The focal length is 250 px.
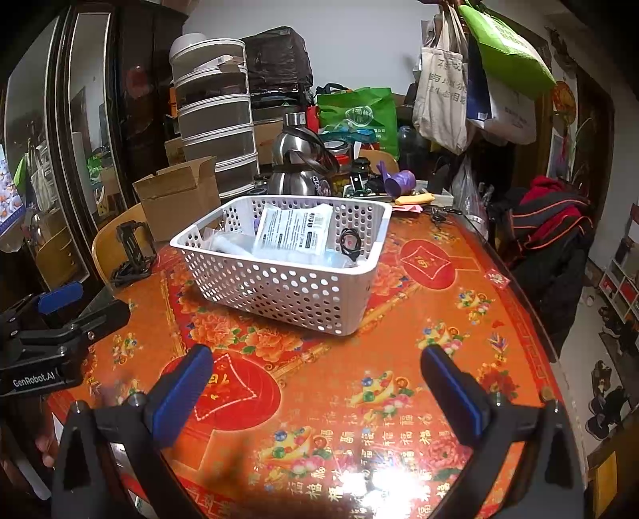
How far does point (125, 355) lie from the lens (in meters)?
0.294

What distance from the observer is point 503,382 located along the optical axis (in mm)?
222

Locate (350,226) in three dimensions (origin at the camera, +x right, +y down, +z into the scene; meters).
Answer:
(0.059, -0.082, 0.416)

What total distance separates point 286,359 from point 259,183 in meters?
0.552

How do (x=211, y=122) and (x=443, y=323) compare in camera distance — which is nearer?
(x=443, y=323)

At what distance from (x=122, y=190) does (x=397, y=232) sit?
108.4 cm

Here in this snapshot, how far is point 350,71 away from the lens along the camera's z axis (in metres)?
1.035

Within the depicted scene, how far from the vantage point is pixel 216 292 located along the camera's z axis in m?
0.343

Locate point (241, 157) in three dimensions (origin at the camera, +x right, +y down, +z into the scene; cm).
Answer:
(-22.3, -34.6, 64.7)

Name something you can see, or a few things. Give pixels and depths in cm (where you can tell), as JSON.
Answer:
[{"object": "white packet", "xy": [295, 231], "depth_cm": 34.2}, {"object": "small black ring", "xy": [348, 241]}]

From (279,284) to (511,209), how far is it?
2.638 feet

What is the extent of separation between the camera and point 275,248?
1.125 feet

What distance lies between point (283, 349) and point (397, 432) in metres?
0.176

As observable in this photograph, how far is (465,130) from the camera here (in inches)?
23.66

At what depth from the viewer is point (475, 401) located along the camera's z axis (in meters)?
0.063

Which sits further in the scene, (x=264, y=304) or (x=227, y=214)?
(x=227, y=214)

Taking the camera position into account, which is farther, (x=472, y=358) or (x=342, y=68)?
(x=342, y=68)

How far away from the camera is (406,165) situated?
1067mm
